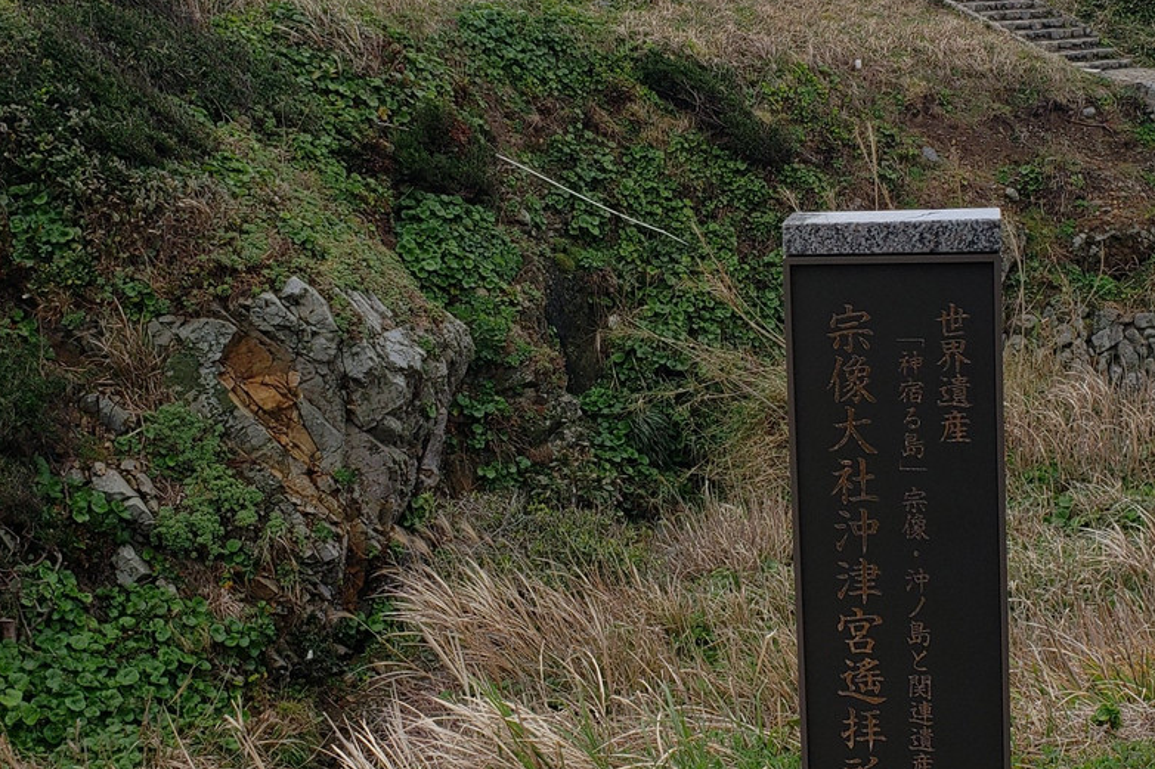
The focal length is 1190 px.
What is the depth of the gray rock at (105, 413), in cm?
645.3
